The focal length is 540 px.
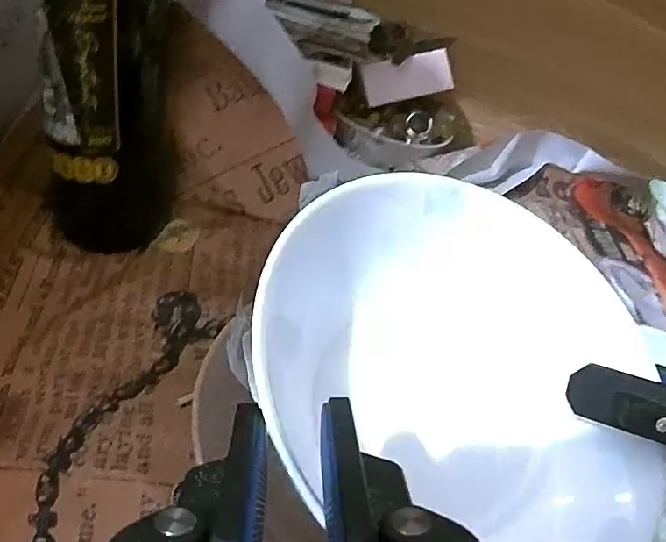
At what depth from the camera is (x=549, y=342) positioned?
0.602 ft

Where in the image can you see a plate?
(223, 411)

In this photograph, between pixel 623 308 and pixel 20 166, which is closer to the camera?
pixel 623 308

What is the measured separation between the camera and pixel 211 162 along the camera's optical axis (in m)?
0.32

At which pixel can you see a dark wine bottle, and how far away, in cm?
(102, 46), 21.6 cm

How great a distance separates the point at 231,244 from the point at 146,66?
11.4 cm

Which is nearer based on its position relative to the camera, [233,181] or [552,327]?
[552,327]

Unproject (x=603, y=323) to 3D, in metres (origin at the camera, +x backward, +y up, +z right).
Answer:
(-0.182, -0.019, 0.101)

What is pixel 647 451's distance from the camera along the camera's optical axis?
154 mm

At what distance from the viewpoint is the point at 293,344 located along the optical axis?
0.15 meters

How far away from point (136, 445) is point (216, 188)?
0.566ft

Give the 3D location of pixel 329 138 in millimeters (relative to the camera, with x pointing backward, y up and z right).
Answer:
(-389, 98, -2)

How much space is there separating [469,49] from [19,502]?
0.48 meters

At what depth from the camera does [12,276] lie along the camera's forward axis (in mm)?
263

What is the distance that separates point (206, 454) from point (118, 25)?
0.19 metres

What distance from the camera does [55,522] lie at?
16.3 centimetres

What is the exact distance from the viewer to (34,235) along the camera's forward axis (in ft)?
0.94

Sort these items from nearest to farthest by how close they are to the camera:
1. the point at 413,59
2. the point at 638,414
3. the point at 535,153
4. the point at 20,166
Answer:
the point at 638,414 → the point at 20,166 → the point at 413,59 → the point at 535,153

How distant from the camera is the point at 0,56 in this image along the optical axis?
0.858 ft
